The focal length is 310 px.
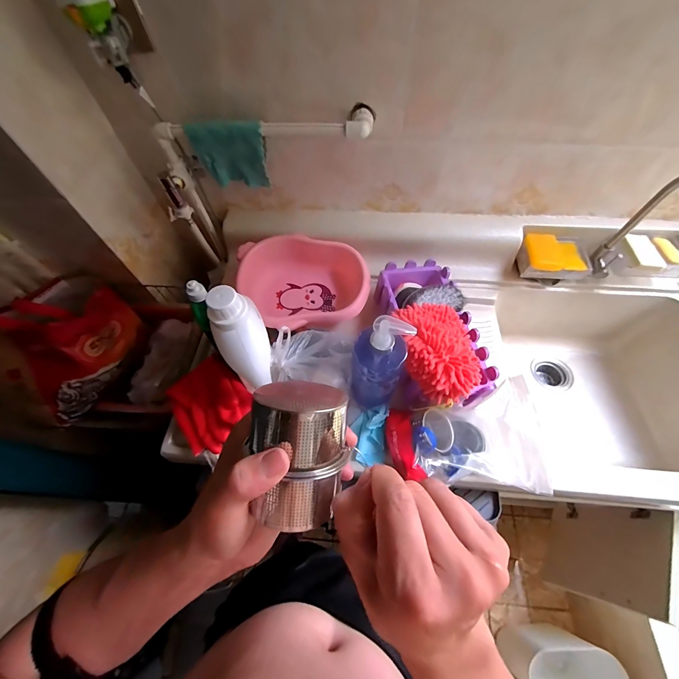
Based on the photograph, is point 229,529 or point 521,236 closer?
point 229,529

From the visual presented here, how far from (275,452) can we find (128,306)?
2.429 feet

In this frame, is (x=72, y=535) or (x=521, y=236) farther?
(x=72, y=535)

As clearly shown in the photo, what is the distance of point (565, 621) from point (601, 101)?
1645 millimetres

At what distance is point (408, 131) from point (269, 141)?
285 mm

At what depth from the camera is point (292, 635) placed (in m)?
0.319

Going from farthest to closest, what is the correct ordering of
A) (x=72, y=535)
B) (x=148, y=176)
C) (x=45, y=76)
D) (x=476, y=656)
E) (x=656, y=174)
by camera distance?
(x=72, y=535) > (x=148, y=176) > (x=656, y=174) > (x=45, y=76) > (x=476, y=656)

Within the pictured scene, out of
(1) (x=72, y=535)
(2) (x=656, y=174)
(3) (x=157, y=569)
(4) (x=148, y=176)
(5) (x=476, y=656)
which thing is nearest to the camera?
(5) (x=476, y=656)

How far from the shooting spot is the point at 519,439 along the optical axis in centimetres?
55.5

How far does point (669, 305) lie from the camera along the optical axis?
77.3 centimetres

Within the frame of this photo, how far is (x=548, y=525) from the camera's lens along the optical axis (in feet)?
4.144

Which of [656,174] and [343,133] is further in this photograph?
[656,174]

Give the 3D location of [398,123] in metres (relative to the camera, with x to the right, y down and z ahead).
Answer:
(0.116, -0.425, 0.612)

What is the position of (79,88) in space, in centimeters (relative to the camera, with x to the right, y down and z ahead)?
(-46.8, -45.3, 56.1)

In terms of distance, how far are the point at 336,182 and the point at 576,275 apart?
61.8 centimetres

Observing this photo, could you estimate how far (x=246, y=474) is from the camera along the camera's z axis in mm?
177

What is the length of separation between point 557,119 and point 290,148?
52.1 centimetres

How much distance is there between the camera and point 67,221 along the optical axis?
62.5cm

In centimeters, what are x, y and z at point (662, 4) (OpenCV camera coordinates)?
(47.5, -49.2, 45.7)

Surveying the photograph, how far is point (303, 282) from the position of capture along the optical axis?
0.798 meters

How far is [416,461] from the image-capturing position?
514 mm

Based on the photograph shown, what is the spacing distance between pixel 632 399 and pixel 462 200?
716mm

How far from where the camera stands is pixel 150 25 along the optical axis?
1.610 ft
